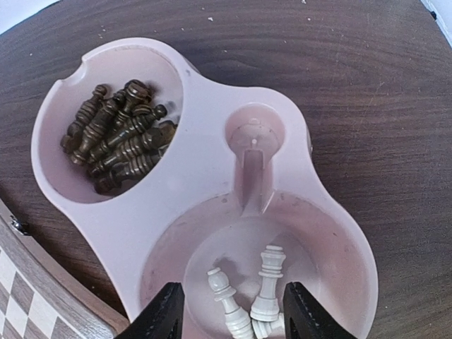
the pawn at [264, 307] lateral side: right
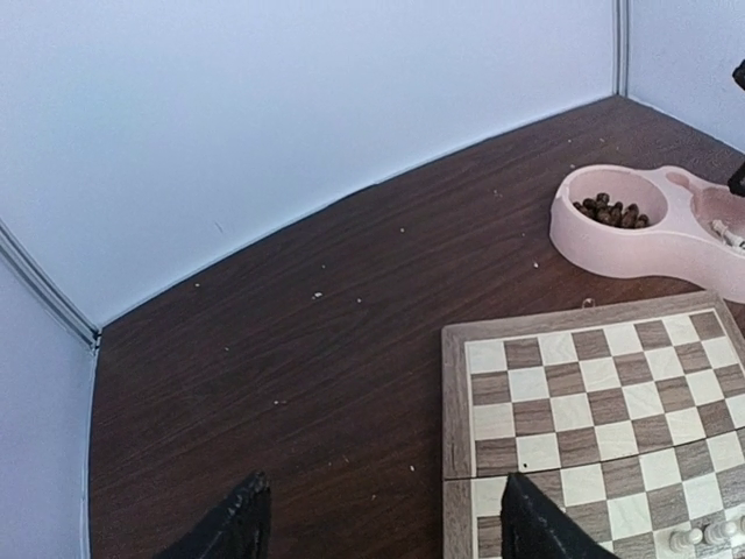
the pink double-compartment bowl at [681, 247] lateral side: right
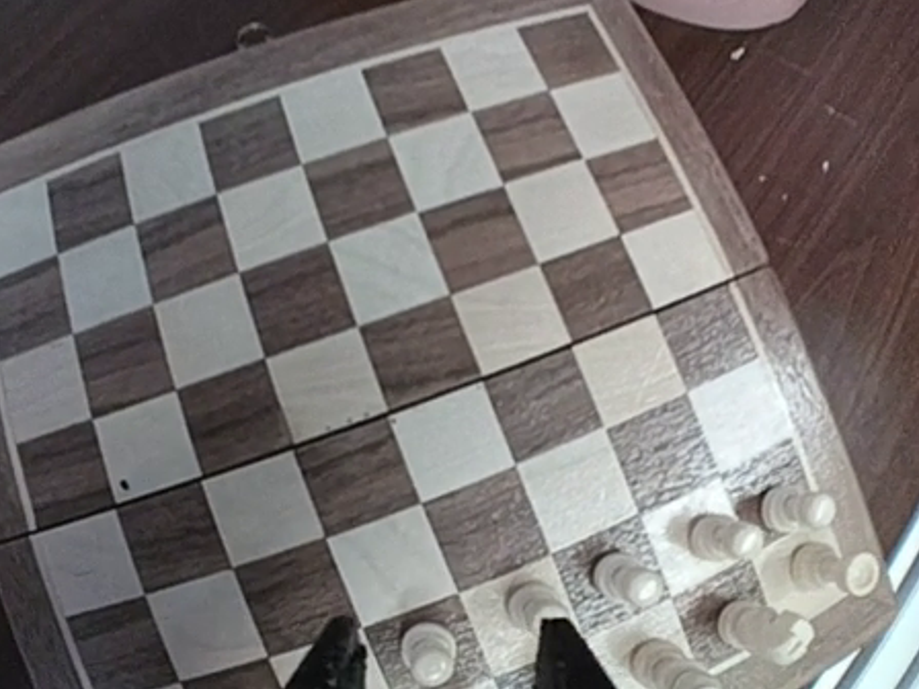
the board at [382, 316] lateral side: left
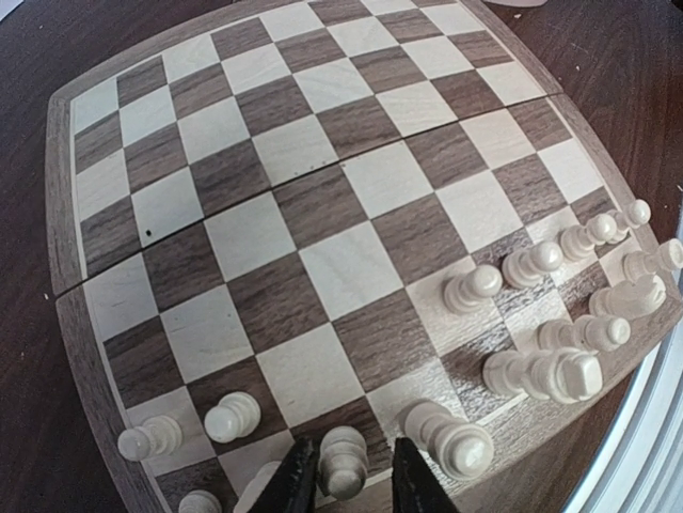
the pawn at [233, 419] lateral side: left
